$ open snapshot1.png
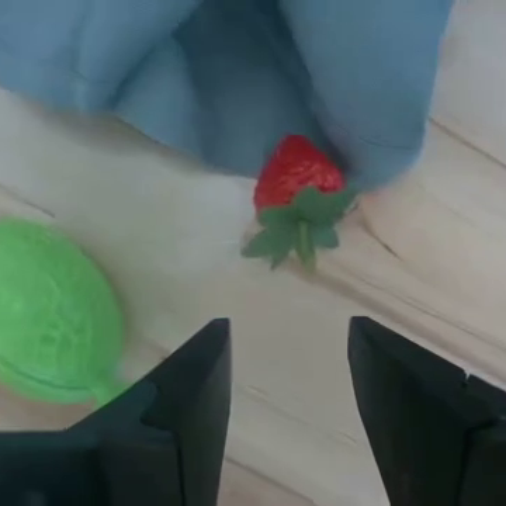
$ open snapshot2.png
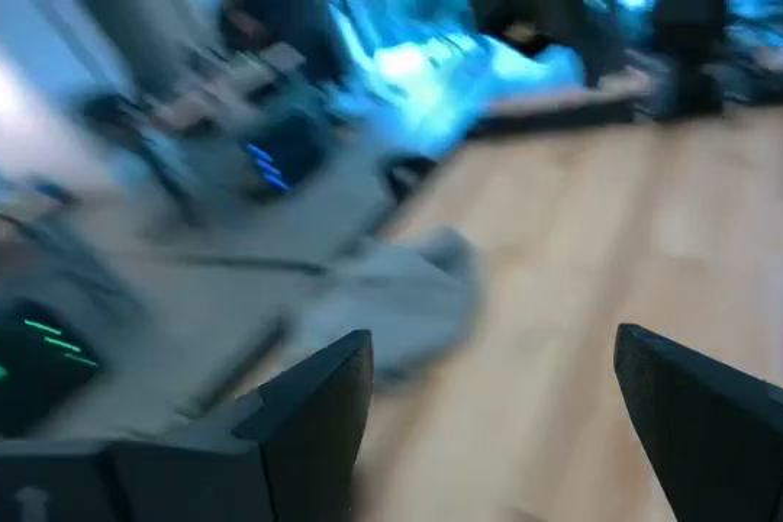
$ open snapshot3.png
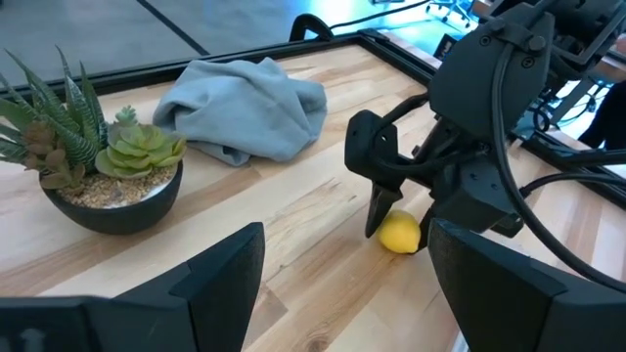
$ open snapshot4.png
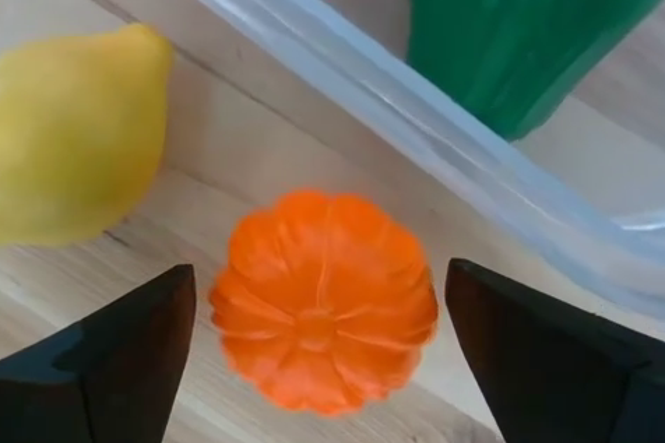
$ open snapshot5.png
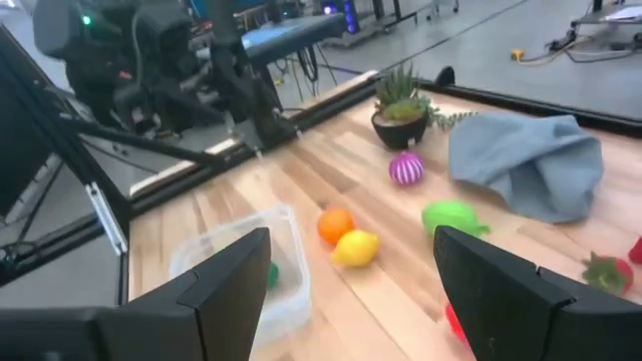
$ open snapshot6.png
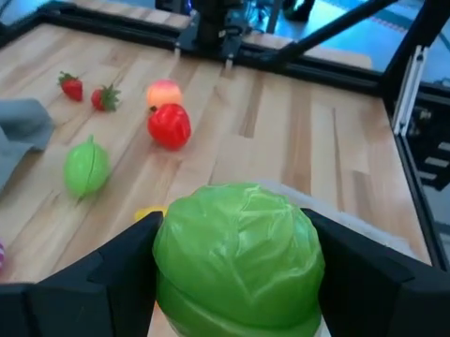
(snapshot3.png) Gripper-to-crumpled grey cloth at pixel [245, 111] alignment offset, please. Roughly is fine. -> 10cm to the left and 0cm up, roughly.
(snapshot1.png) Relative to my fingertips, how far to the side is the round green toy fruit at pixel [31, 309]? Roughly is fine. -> About 8cm to the left, I think.
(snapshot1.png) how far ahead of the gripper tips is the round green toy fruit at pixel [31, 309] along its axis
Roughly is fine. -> Approx. 3cm.
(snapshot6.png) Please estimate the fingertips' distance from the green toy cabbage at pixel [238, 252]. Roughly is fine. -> That's about 4cm.
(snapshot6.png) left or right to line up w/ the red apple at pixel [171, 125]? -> From what I can see, left.
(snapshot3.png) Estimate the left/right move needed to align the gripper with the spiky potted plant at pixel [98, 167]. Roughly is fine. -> Something like 18cm to the left.
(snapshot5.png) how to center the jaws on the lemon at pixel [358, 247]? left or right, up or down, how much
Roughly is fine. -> 3cm to the right and 16cm down should do it.
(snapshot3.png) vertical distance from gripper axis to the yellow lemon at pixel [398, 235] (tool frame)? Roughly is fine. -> Nudge it 11cm down.
